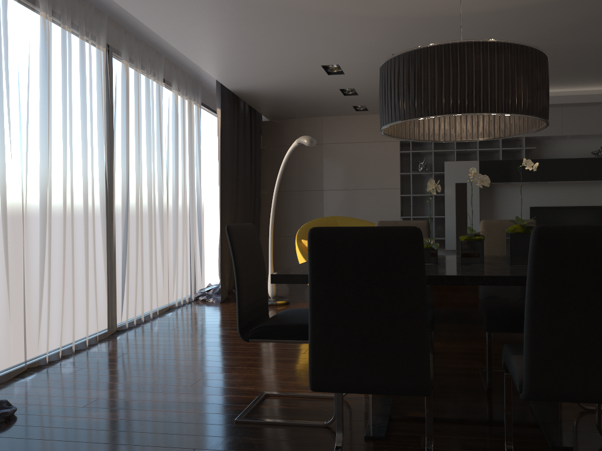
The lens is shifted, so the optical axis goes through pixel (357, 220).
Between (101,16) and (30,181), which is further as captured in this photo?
(101,16)

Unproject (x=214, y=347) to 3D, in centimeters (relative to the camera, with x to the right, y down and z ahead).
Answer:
(-110, 98, 396)

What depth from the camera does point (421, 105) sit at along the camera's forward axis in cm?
220

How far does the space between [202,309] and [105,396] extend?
2768 mm

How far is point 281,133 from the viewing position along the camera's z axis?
797 centimetres

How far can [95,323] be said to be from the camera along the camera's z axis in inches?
161

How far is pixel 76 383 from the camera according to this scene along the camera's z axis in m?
3.15

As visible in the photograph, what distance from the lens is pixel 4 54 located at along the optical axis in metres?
3.14

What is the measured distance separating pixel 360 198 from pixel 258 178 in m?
1.55

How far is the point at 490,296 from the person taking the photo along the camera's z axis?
2.47 m

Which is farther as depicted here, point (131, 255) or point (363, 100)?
point (363, 100)

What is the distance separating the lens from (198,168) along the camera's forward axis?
6.35 meters

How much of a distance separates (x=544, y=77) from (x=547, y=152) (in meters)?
5.72

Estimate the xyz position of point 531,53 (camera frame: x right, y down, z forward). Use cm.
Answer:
(74, -71, 220)

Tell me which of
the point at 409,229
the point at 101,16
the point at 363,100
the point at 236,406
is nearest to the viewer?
the point at 409,229

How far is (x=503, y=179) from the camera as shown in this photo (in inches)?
290

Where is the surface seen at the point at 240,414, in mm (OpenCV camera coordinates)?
(-584, 968, 2571)

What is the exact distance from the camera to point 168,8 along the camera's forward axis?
370cm

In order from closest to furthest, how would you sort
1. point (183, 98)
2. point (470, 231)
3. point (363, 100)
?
point (470, 231), point (183, 98), point (363, 100)

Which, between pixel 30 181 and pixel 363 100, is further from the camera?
pixel 363 100

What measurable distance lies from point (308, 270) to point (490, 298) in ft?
3.67

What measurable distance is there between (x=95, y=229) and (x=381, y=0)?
2.84 metres

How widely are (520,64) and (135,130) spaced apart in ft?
12.4
